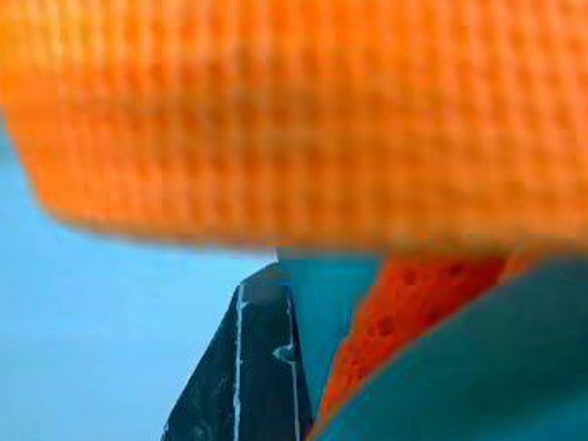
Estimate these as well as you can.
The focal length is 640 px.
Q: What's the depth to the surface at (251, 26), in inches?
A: The depth is 2.2 in.
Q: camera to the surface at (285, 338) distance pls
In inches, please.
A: I'd say 2.9 in.
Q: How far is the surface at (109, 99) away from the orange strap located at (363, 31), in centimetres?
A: That's roughly 2.4 cm.
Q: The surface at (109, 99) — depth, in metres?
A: Its depth is about 0.057 m.
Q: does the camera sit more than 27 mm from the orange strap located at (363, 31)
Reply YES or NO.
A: YES
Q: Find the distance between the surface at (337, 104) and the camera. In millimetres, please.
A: I'd estimate 57 mm.
